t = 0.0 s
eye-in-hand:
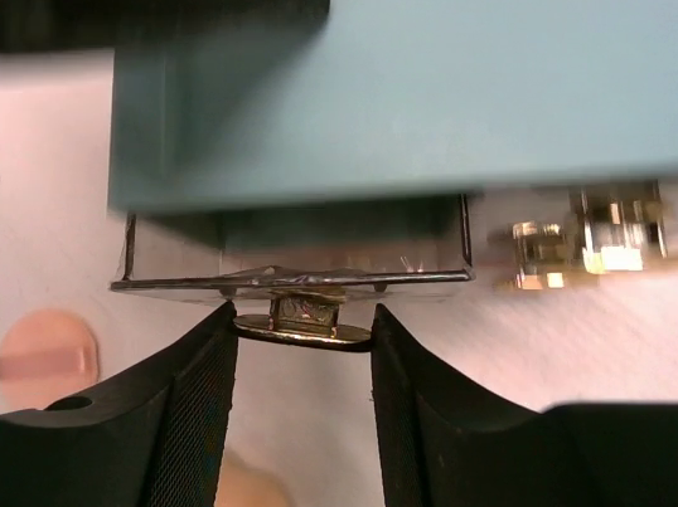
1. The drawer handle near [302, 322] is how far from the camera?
About 130 millimeters.
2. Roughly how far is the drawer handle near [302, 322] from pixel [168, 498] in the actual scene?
About 58 millimeters.
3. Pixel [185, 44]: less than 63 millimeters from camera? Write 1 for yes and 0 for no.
0
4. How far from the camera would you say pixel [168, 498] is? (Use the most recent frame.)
About 80 millimeters.
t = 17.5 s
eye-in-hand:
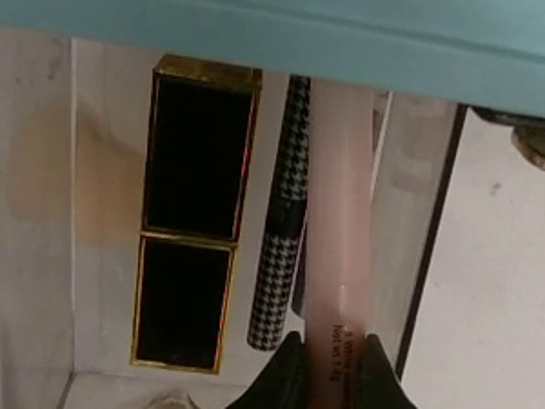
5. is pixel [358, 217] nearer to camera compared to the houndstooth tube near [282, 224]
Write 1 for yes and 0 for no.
1
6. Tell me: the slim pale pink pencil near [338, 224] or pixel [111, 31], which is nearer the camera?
Pixel [111, 31].
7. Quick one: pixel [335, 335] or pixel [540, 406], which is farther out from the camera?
Pixel [540, 406].
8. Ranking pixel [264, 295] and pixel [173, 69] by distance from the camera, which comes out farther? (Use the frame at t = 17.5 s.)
Pixel [264, 295].
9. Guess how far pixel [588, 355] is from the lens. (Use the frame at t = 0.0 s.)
About 228 millimeters.
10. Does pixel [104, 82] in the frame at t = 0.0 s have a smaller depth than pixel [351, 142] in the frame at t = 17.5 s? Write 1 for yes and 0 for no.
0
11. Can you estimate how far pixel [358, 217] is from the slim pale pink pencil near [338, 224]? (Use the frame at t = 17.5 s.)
About 4 millimeters.
